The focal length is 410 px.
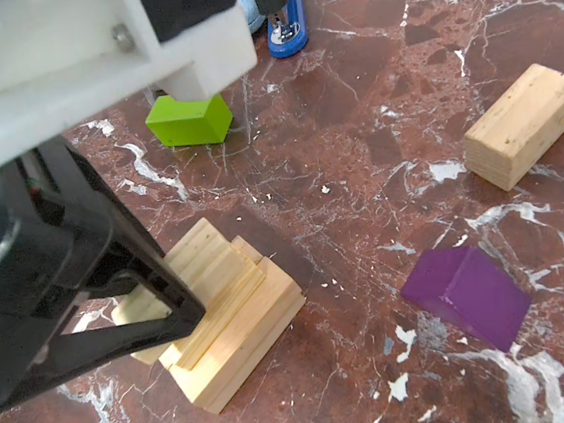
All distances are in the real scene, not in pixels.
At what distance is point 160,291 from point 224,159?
191 mm

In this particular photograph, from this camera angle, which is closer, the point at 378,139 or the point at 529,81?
the point at 529,81

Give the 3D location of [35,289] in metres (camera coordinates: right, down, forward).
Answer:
(-0.056, 0.017, 0.099)

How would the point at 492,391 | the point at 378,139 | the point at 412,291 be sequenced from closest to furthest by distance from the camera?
the point at 492,391 < the point at 412,291 < the point at 378,139

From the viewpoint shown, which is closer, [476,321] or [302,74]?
[476,321]

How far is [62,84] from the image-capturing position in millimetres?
115

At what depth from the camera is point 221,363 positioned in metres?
0.210

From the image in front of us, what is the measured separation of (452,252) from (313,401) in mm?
100

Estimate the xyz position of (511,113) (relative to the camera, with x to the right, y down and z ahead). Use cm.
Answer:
(12.6, -5.0, 21.6)

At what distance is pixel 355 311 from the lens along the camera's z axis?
22.7cm

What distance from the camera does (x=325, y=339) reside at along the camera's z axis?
225mm

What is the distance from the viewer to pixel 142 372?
262 millimetres

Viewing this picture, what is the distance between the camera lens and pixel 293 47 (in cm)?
36.7

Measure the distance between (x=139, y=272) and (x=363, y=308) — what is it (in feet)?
0.423

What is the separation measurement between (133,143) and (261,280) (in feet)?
0.776

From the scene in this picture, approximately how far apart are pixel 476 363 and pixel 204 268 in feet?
0.452

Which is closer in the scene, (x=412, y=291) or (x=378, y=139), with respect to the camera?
(x=412, y=291)

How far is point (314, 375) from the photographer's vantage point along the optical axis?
218 millimetres

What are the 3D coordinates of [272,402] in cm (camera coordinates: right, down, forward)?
(-0.5, 9.5, 21.9)

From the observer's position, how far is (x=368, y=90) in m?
0.311

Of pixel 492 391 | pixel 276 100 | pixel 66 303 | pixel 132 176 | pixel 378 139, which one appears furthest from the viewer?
pixel 132 176

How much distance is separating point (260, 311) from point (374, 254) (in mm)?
74

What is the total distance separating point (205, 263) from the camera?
0.676 ft
